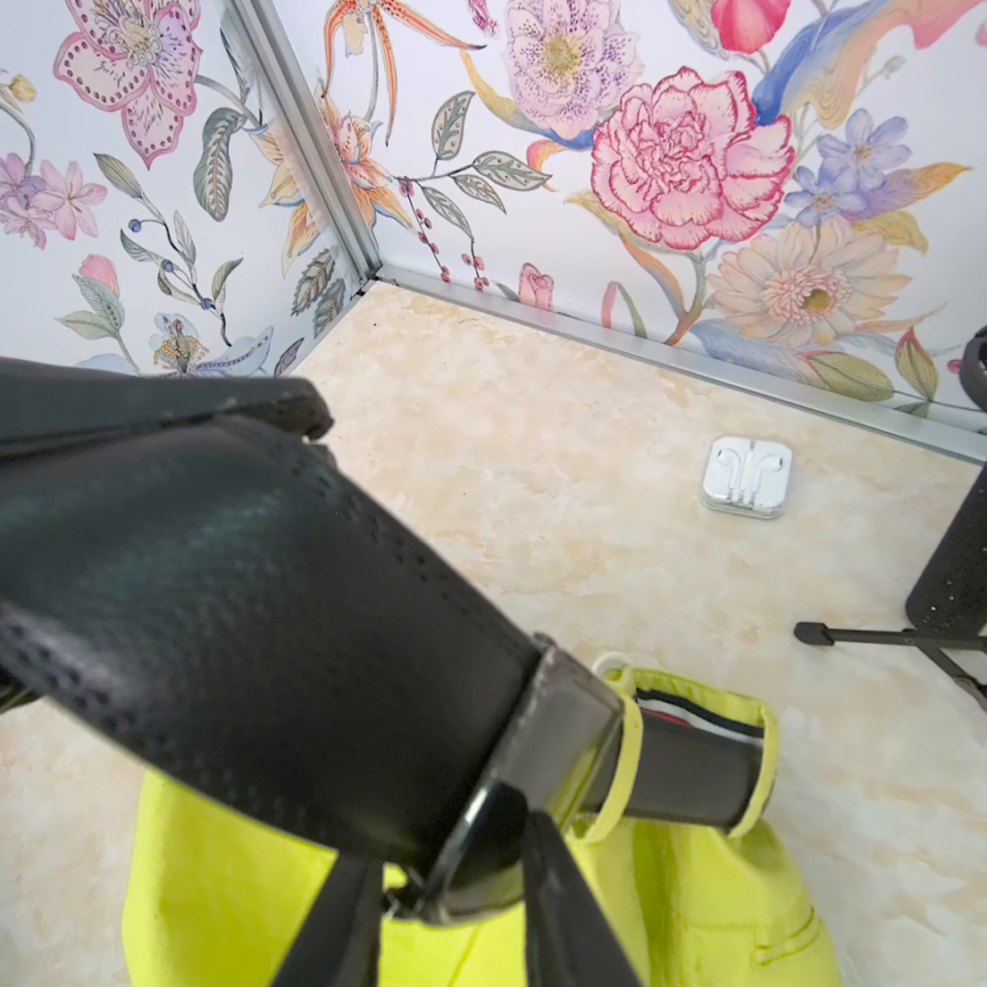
Which direction along each gripper axis, and how far, to get the fingertips on the metal buckle seen at x=550, y=753, in metres? A rough figure will do. Answer in JSON. Count right and up and forward as positive. -> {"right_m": 0.01, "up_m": 0.02, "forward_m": 0.00}
Relative to my fingertips, how far to the side is the small white earbud case seen at x=747, y=478, in metres? A rough figure will do. Answer in JSON. Positive means right. -> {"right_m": 0.22}
distance from camera to the small white earbud case seen at x=747, y=478, in metres? A rough figure will do. Answer in JSON. -> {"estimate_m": 0.45}
